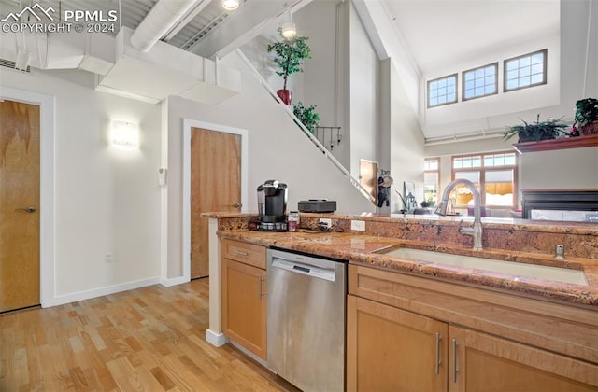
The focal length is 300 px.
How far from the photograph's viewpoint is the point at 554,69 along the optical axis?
729 cm

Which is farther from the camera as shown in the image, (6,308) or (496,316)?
(6,308)

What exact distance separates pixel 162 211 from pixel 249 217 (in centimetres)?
185

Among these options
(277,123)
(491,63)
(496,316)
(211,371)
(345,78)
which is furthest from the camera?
(491,63)

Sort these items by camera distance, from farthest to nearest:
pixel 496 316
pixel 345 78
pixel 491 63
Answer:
1. pixel 491 63
2. pixel 345 78
3. pixel 496 316

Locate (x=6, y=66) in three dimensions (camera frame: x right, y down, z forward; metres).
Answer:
(-2.69, -1.19, 2.72)

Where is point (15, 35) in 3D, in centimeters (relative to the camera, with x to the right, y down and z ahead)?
(-223, -126, 232)

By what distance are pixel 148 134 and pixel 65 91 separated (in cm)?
87

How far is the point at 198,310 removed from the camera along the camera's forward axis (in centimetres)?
292

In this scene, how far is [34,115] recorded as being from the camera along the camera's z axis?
2898 millimetres

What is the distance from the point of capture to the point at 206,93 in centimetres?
346

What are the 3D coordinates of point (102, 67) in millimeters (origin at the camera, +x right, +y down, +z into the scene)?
(-1811, -1183, 2719)

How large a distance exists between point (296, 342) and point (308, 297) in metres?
0.29

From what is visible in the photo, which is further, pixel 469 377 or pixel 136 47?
pixel 136 47

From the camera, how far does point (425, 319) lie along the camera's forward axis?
3.97 feet

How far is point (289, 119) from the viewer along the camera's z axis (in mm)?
4949

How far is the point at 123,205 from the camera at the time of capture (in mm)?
3482

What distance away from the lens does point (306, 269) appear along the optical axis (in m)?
1.62

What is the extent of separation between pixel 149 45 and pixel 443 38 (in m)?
8.27

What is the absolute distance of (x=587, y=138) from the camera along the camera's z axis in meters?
3.12

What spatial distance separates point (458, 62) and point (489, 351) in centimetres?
969

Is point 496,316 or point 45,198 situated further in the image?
point 45,198

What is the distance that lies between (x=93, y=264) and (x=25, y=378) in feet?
5.20
